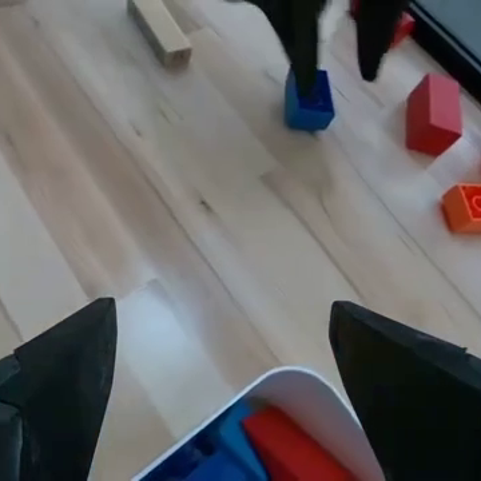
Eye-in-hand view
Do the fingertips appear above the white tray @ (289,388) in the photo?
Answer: yes
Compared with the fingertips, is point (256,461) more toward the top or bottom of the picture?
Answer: bottom
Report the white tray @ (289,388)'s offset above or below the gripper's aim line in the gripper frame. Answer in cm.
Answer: 7.6 down
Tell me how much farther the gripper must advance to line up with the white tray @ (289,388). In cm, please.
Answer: 6.8
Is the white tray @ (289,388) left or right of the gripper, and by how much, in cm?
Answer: 3.6 right
